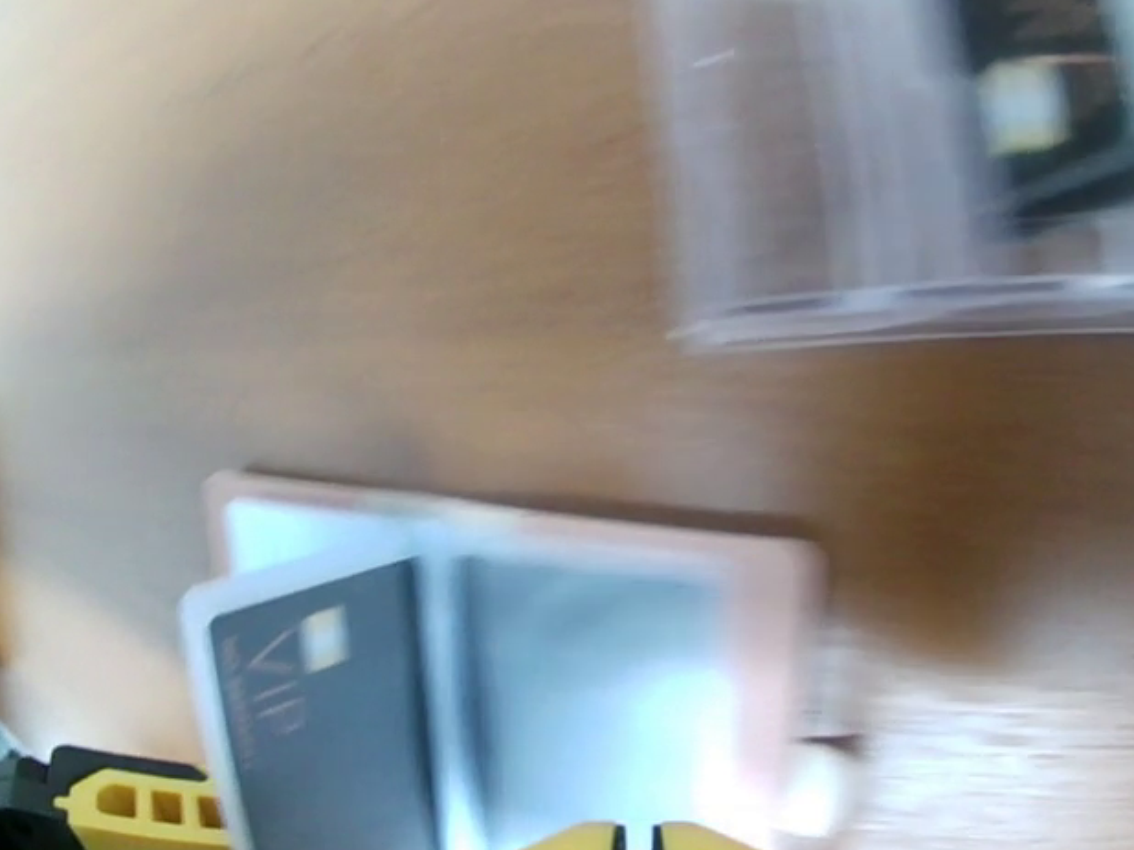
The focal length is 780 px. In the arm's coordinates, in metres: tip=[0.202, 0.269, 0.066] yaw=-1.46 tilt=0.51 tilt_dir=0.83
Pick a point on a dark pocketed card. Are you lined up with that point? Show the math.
Dark pocketed card: at (320, 669)
Going straight down, the gripper lands at: (768, 689)
Gap right in the picture ≈ -0.076 m
Gap up in the picture ≈ 0.004 m
Picture right, in the arm's axes = (cos(yaw), sin(yaw)) = (cos(-1.46), sin(-1.46)) = (0.111, -0.994)
Picture up, in the arm's axes = (-sin(yaw), cos(yaw)) = (0.994, 0.111)
Move = gap right × picture right + gap up × picture up = -0.076 × (0.111, -0.994) + 0.004 × (0.994, 0.111) = (-0.004, 0.076) m
Goal = tip + move = (0.202, 0.269) + (-0.004, 0.076) = (0.198, 0.345) m
Distance to move = √((-0.004)² + 0.076²) = 0.076 m
Lined up (within 0.02 m)? 0.076 ≥ 0.02, so no
